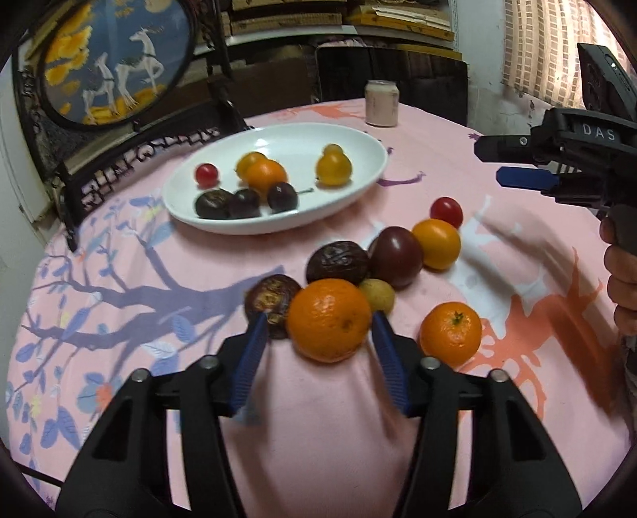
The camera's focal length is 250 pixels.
Question: By how much does the camera's distance to the spot at <417, 159> exceed its distance to the spot at <437, 393> in mm?
Answer: 240

Question: Farther one, the spot at <220, 248> or the spot at <163, 363>?
Answer: spot at <220, 248>

Question: Checking: how far is the spot at <417, 159> from the spot at <490, 212> in mm?
Answer: 130

Question: How far is the spot at <490, 212> from me, looking through this camera in mm?
Answer: 214

Question: What depth would a depth sensor at the camera report for the spot at <177, 424> in mm?
Answer: 100

Question: Let me know the depth of the spot at <429, 374>. Answer in mm.
Answer: 69

